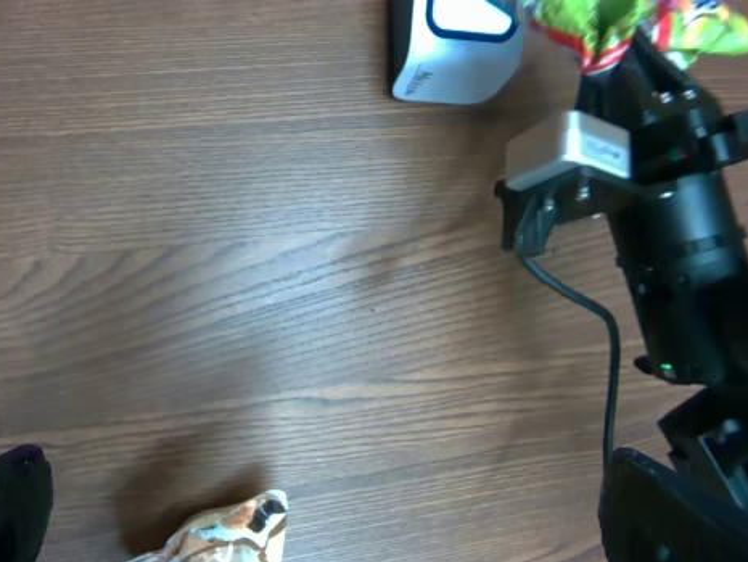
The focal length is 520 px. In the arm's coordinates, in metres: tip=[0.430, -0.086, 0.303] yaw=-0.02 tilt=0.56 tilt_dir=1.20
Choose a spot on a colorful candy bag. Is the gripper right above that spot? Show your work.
Colorful candy bag: pixel (226, 546)
Going straight down, the gripper lands at: (232, 361)
Offset right in the picture ≈ -0.005 m
Offset up in the picture ≈ -0.117 m
Picture right, in the arm's axes = (cos(yaw), sin(yaw)) = (cos(-0.02), sin(-0.02)) = (1.000, -0.020)
Picture up, in the arm's axes = (-sin(yaw), cos(yaw)) = (0.020, 1.000)
Move = offset right × picture right + offset up × picture up = -0.005 × (1.000, -0.020) + (-0.117) × (0.020, 1.000) = (-0.007, -0.117) m
New position = tip + move = (0.430, -0.086) + (-0.007, -0.117) = (0.423, -0.203) m
Distance to move = √((-0.007)² + (-0.117)²) = 0.117 m
Lined up (within 0.02 m)? 0.117 ≥ 0.02, so no
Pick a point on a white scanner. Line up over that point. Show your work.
White scanner: pixel (457, 37)
Going straight down, the gripper lands at: (232, 361)
Offset right in the picture ≈ 0.152 m
Offset up in the picture ≈ 0.237 m
Picture right, in the arm's axes = (cos(yaw), sin(yaw)) = (cos(-0.02), sin(-0.02)) = (1.000, -0.020)
Picture up, in the arm's axes = (-sin(yaw), cos(yaw)) = (0.020, 1.000)
Move = offset right × picture right + offset up × picture up = 0.152 × (1.000, -0.020) + 0.237 × (0.020, 1.000) = (0.157, 0.234) m
New position = tip + move = (0.430, -0.086) + (0.157, 0.234) = (0.587, 0.148) m
Distance to move = √(0.157² + 0.234²) = 0.282 m
Lined up already (within 0.02 m)? 0.282 ≥ 0.02, so no
